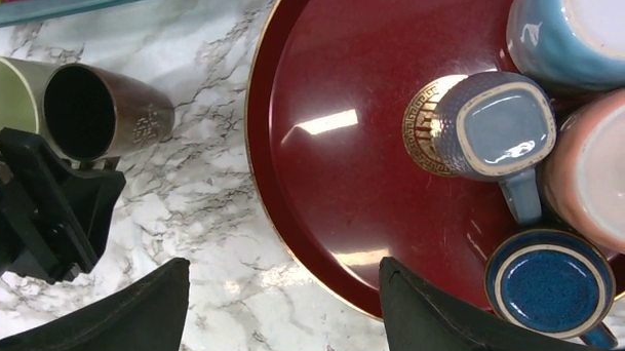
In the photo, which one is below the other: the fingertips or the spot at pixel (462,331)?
The spot at pixel (462,331) appears below the fingertips in the photo.
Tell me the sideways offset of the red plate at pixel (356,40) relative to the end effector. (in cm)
4.9 centimetres right to line up with the red plate at pixel (356,40).
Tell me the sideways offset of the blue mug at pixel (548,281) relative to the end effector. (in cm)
13.8 centimetres right to line up with the blue mug at pixel (548,281).
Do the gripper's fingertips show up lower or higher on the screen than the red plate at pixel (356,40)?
The gripper's fingertips are lower in the picture.
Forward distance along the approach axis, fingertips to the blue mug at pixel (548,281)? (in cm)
2.6 centimetres forward.
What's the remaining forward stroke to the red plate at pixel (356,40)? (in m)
Still 0.204 metres.
